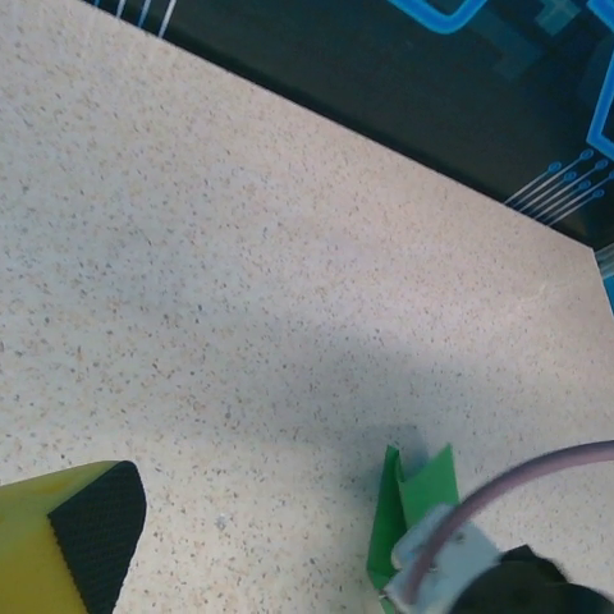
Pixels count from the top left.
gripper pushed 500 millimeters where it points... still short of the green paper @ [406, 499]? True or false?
false
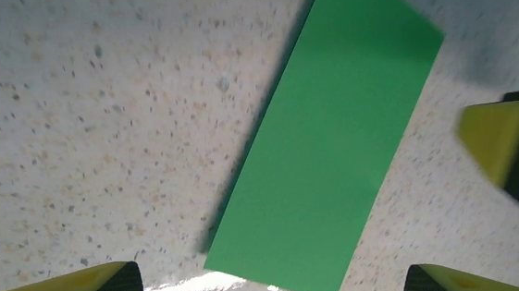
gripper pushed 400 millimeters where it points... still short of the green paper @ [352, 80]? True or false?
false
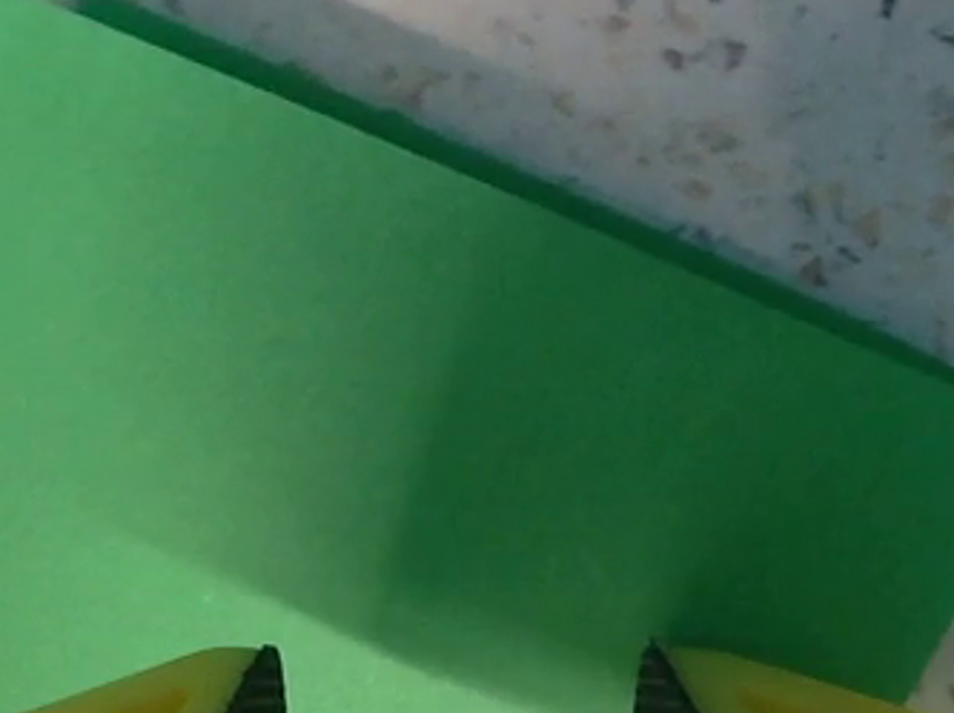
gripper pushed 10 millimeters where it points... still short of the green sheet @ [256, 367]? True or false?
true
